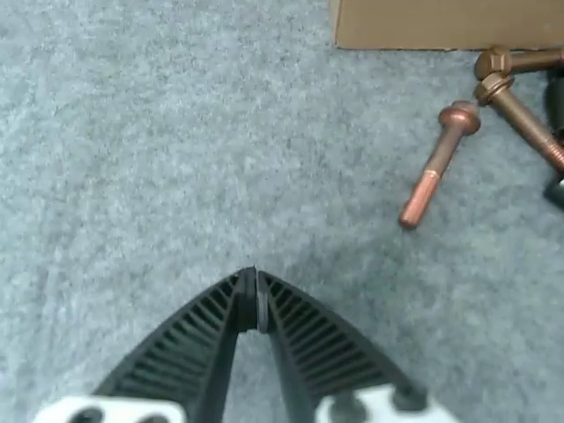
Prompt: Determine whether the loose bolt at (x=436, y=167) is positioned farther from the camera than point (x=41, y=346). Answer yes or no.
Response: Yes.

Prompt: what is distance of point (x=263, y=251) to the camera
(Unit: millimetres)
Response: Depth: 187 millimetres.

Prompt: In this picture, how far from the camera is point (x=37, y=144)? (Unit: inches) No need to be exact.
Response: The camera is 8 inches from point (x=37, y=144).

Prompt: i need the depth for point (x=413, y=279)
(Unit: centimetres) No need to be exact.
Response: That's 18 centimetres.

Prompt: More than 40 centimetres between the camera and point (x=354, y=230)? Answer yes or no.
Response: No.

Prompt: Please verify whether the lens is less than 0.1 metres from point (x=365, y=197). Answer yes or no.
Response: No.

